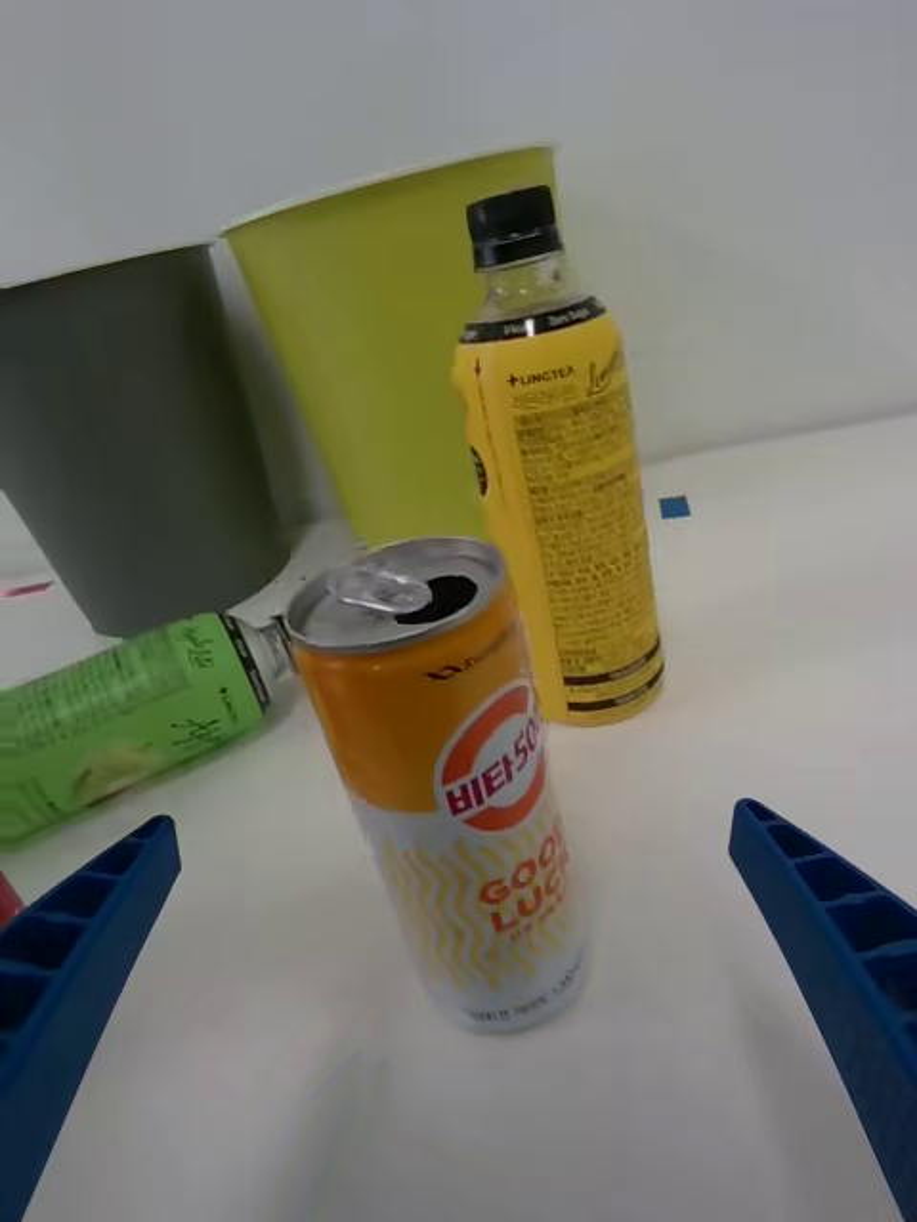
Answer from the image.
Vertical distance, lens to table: 0.205 m
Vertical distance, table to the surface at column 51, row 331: 0.200 m
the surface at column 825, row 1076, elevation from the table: 0.000 m
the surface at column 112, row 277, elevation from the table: 0.219 m
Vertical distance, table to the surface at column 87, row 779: 0.023 m
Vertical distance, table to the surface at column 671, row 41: 0.270 m
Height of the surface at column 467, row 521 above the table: 0.042 m
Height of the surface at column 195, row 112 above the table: 0.307 m
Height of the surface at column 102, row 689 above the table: 0.057 m
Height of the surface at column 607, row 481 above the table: 0.108 m
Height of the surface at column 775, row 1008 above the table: 0.000 m
